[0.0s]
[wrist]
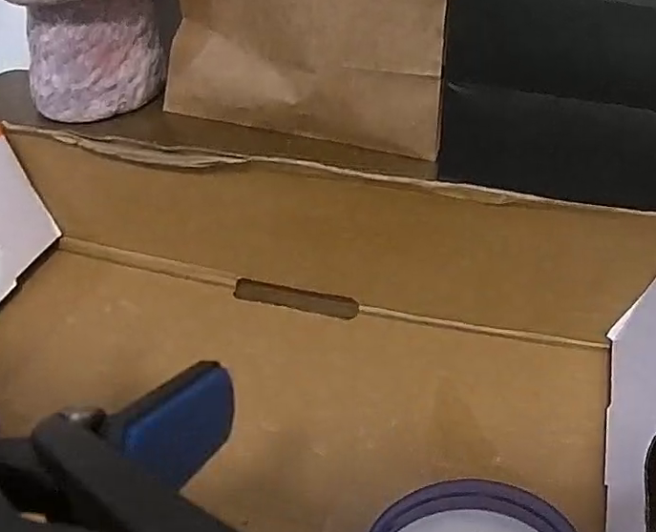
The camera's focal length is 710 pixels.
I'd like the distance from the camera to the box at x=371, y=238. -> About 289 millimetres.
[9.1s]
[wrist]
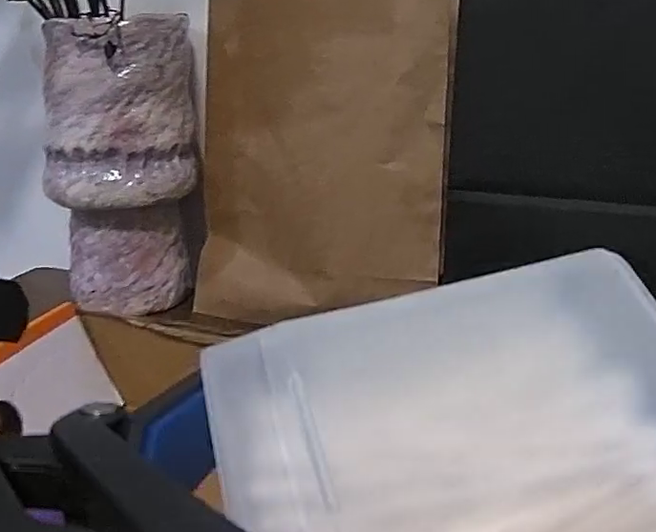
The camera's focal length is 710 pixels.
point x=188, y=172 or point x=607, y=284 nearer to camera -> Point x=607, y=284.
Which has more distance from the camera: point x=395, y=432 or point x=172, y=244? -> Point x=172, y=244.
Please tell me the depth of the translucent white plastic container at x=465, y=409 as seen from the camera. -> About 104 millimetres.
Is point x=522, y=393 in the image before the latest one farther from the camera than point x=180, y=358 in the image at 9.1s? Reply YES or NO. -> NO.
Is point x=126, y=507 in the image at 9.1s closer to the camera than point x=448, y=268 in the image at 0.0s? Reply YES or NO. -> YES.
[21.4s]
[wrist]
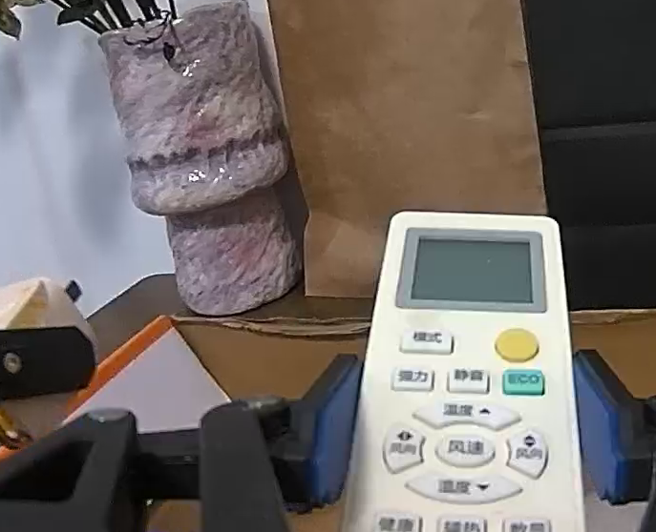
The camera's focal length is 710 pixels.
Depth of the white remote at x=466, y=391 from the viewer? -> About 132 millimetres.
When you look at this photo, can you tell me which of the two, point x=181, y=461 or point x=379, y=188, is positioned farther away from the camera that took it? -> Point x=379, y=188.
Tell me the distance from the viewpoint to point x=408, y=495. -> About 116 millimetres.
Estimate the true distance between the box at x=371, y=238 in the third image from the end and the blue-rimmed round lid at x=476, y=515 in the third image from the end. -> About 122 millimetres.
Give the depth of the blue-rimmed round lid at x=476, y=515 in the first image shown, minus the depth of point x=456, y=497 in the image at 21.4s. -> 99 millimetres.
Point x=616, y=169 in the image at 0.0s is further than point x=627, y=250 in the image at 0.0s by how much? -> About 105 millimetres.
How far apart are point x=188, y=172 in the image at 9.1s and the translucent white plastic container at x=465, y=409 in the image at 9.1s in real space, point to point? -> About 485 millimetres.
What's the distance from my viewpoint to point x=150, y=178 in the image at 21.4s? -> About 530 millimetres.
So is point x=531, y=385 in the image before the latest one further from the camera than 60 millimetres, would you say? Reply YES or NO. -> YES.
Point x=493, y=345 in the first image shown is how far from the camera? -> About 288 millimetres.
